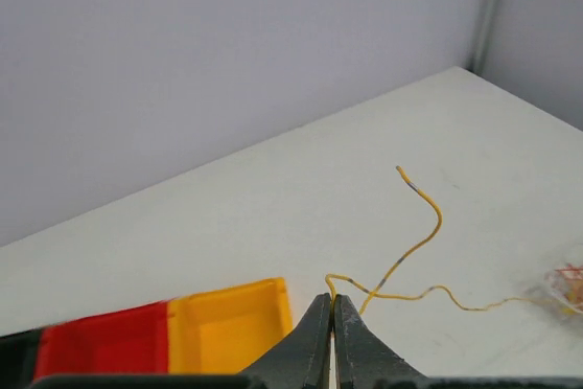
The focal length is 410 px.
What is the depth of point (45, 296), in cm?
51.8
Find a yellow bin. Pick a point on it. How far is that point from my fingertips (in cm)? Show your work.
Where the fingertips would meet: pixel (332, 303), depth ≈ 14.9 cm
Yellow bin: pixel (222, 328), depth ≈ 48.3 cm
Forward = object depth - fingertip depth = 48.3 - 14.9 = 33.4 cm
Right of the fingertips ≈ -13.4 cm
Down from the fingertips ≈ 6.8 cm
Straight-line distance = √(forward² + right² + down²) = √(33.4² + (-13.4)² + 6.8²) = 36.6 cm
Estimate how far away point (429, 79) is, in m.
0.850
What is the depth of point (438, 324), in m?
0.481
